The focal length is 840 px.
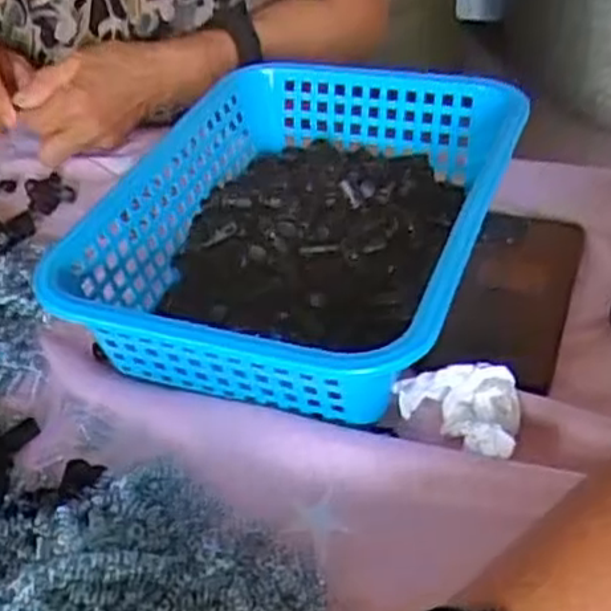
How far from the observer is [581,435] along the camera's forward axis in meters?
0.42

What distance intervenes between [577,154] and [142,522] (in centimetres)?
135.7

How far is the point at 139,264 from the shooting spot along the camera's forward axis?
1.702 feet

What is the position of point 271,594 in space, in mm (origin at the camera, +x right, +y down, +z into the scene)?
(-15, 129, 366)

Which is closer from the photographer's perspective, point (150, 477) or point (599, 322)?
point (150, 477)

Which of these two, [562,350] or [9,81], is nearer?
[562,350]

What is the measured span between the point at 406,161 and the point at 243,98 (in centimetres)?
12.8

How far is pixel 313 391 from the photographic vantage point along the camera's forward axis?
42.6 centimetres

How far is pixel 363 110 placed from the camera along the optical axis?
2.045ft

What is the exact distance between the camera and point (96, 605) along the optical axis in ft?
1.13

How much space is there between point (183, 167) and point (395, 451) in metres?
0.25

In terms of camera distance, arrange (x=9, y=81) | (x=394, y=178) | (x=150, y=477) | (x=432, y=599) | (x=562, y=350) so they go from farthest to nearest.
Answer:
(x=9, y=81), (x=394, y=178), (x=562, y=350), (x=150, y=477), (x=432, y=599)

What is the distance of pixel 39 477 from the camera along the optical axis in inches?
17.16

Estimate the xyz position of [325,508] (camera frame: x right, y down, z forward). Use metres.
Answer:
(0.010, 0.101, 0.410)

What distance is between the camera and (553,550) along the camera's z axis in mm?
318

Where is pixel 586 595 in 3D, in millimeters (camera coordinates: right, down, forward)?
(101, 104, 299)

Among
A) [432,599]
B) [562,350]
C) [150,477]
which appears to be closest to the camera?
[432,599]

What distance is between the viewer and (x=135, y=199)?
514 mm

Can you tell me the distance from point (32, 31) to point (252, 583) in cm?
59.9

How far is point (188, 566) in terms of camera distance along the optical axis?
14.50 inches

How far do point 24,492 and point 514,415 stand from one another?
10.08 inches

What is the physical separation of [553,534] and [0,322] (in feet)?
1.18

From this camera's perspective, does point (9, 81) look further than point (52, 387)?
Yes
